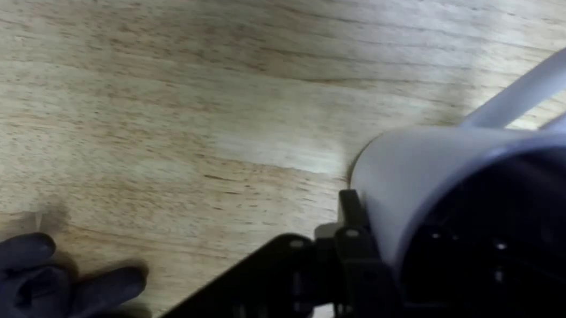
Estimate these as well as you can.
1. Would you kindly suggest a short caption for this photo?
Black gripper beside a white cup-like object on wood
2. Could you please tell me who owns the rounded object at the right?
Sorry, the photo can't show who owns it.
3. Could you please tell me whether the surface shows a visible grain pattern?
Yes, it does.
4. How far away does point (x=143, y=35) sit from the point where this was shot?
224 mm
